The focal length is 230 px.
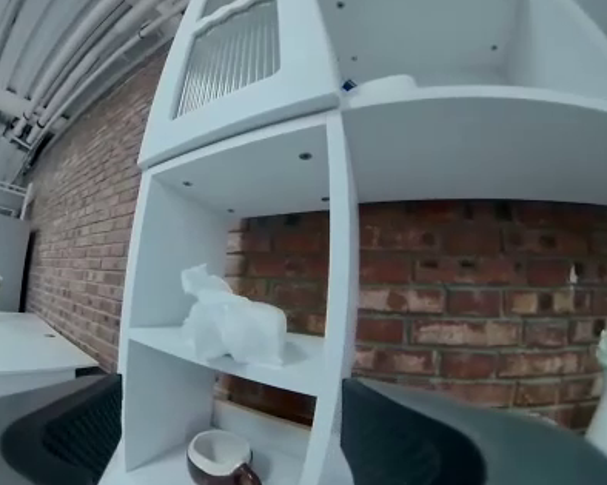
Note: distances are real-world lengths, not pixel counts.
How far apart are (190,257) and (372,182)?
1.057ft

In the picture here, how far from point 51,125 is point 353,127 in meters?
2.681

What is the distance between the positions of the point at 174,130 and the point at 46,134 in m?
3.220

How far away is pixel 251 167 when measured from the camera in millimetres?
294

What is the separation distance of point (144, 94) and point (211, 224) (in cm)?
108.6

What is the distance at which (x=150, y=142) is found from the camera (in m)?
0.290

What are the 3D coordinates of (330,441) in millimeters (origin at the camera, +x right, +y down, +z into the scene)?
(33, 163, 161)

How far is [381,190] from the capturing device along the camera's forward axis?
1.294ft

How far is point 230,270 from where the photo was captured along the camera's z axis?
21.89 inches

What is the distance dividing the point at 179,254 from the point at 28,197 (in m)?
2.755

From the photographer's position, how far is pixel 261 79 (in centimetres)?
25.3

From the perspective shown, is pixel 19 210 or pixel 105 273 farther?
pixel 19 210

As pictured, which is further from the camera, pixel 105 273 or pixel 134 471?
pixel 105 273

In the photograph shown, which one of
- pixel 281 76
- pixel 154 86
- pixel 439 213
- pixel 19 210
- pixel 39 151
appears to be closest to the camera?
pixel 281 76

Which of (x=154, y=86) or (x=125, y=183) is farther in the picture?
(x=154, y=86)

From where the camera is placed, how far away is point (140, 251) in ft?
0.875

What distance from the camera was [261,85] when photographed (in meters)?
0.241

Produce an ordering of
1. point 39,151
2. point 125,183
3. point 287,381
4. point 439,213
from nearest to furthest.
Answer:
point 287,381, point 439,213, point 125,183, point 39,151

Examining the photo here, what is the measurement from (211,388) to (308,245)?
374 mm

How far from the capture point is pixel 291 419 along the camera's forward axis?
0.430m

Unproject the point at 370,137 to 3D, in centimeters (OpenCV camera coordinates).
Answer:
(7.9, -11.8, 26.5)

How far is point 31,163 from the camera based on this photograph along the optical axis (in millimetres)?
1641

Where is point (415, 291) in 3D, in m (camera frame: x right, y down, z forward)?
(0.217, 0.089, 0.447)
